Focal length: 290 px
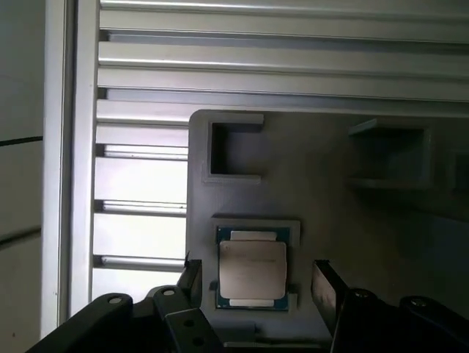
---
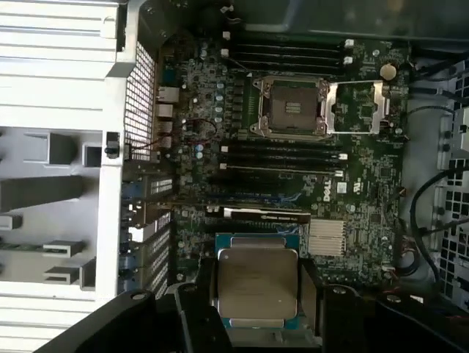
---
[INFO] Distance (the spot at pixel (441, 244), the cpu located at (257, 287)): 0.334 m.
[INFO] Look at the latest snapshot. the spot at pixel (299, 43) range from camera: 0.354 m.
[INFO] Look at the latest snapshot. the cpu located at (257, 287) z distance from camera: 0.155 m.
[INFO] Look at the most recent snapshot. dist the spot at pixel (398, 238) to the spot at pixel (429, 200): 0.073 m.
